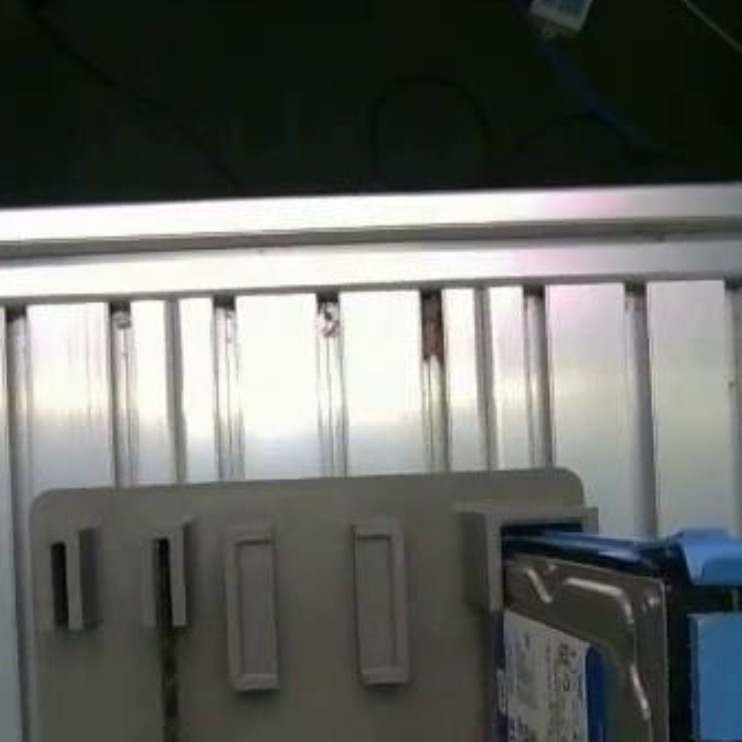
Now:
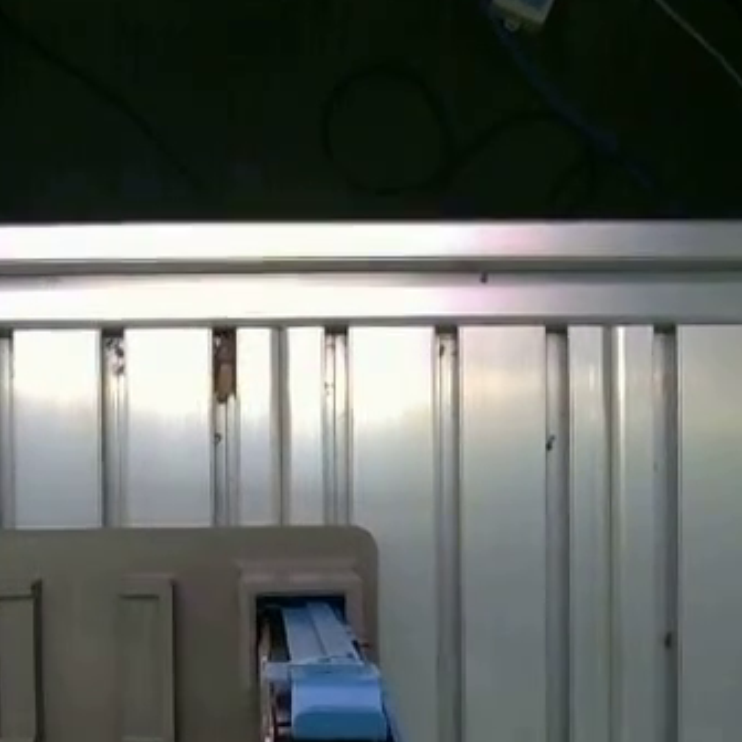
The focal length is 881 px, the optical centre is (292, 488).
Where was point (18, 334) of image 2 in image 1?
[240, 301]
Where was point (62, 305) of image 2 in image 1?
[280, 273]
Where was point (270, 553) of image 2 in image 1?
[486, 495]
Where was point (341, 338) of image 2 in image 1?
[536, 298]
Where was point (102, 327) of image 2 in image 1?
[318, 292]
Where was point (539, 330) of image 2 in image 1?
[719, 284]
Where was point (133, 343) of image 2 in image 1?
[347, 305]
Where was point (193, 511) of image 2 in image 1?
[408, 462]
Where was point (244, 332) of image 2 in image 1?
[448, 293]
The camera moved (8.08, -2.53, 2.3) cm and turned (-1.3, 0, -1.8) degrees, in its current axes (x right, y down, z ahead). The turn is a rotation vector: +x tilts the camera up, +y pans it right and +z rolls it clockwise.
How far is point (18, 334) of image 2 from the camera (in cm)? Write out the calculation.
In image 1: (240, 301)
Lens distortion: small
Corrected for the turn = (240, 301) rotated by (1.3, 0, 1.8) degrees = (246, 278)
Shift in x = 246 − 18 = 228 px
Pixels from centre = 246 − 292 = -46 px
Depth = (focal length × move right − pixels from centre × move ahead) / shift = (881 × 8.08 − (-46) × 2.3) / 228 = (7118.48 − (-105.8)) / 228 = 7224.28 / 228 = 31.7 cm
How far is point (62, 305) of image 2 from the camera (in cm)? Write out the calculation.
In image 1: (280, 273)
Lens distortion: small
Corrected for the turn = (280, 273) rotated by (1.3, 0, 1.8) degrees = (287, 251)
Shift in x = 287 − 62 = 225 px
Pixels from centre = 287 − 292 = -5 px
Depth = (focal length × move right − pixels from centre × move ahead) / shift = (881 × 8.08 − (-5) × 2.3) / 225 = (7118.48 − (-11.5)) / 225 = 7129.98 / 225 = 31.7 cm
